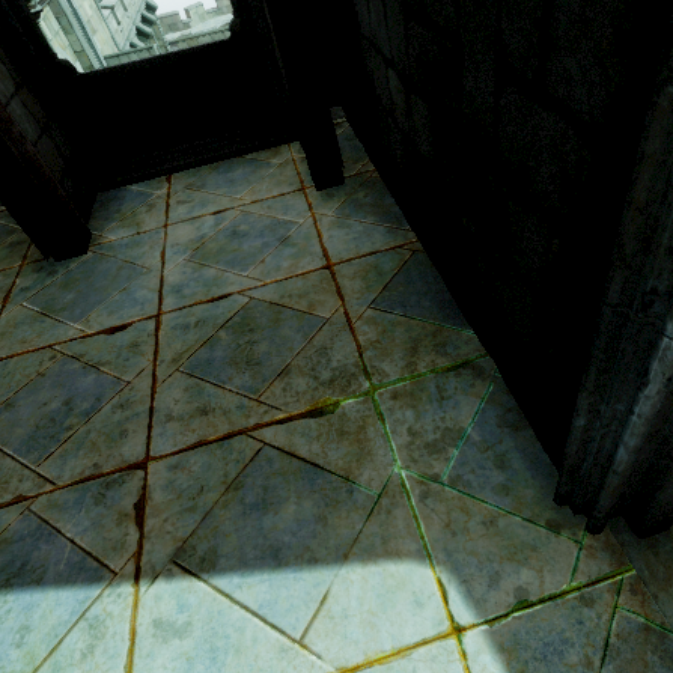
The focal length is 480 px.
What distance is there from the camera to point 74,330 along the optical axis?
351 centimetres

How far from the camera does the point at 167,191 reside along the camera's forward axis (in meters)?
4.80

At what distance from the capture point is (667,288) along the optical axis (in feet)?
3.35

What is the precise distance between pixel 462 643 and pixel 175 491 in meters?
1.47

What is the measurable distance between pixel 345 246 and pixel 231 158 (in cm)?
217

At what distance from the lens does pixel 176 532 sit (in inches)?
87.7

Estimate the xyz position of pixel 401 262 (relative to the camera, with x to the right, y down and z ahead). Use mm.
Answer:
(455, -500, 3286)

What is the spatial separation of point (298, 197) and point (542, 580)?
3.44m

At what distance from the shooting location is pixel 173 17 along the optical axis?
5049 cm

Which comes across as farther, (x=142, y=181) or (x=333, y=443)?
(x=142, y=181)

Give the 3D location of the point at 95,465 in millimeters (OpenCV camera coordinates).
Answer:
(-1228, 675, 2613)

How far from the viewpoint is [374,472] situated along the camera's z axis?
7.24 feet

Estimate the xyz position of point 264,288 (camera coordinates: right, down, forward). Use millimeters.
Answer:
(-478, -325, 3403)

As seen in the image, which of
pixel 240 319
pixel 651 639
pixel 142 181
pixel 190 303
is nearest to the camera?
pixel 651 639

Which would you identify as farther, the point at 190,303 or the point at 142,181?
the point at 142,181

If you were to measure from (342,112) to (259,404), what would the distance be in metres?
3.79

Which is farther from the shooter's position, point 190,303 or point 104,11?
point 104,11

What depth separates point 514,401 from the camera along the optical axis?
90.5 inches

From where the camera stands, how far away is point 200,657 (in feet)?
6.00

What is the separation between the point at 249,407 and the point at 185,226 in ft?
7.19

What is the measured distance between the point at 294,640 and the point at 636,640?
122cm

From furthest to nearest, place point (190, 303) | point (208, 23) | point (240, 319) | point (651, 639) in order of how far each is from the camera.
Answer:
point (208, 23) → point (190, 303) → point (240, 319) → point (651, 639)

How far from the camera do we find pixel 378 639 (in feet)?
5.63
